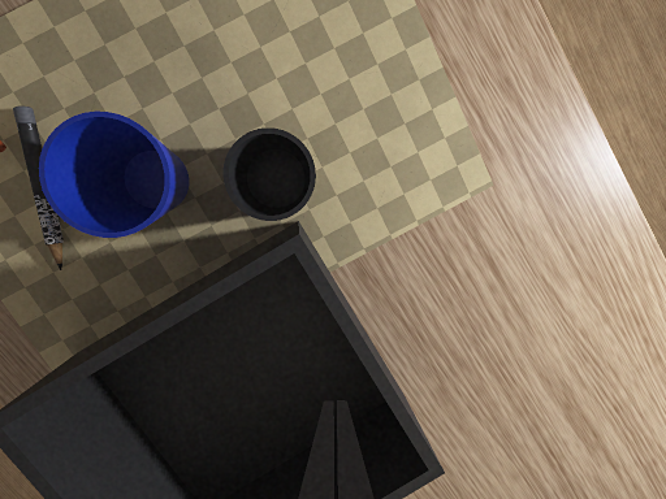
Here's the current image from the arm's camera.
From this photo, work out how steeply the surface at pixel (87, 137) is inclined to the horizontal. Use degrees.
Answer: 82
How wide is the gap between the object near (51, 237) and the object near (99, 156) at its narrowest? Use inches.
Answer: 1.9
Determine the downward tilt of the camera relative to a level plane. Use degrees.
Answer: 80
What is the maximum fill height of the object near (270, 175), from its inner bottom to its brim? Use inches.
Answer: 2.7
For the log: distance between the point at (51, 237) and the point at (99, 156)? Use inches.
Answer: 3.2
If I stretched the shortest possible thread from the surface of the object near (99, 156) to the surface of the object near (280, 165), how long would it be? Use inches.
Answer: 1.2
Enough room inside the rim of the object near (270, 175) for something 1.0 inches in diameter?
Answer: Yes
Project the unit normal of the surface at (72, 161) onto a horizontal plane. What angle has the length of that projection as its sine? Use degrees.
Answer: 82
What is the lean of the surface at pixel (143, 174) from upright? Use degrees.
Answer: 90
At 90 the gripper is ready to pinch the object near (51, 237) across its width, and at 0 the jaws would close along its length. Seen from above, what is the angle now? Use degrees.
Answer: 84
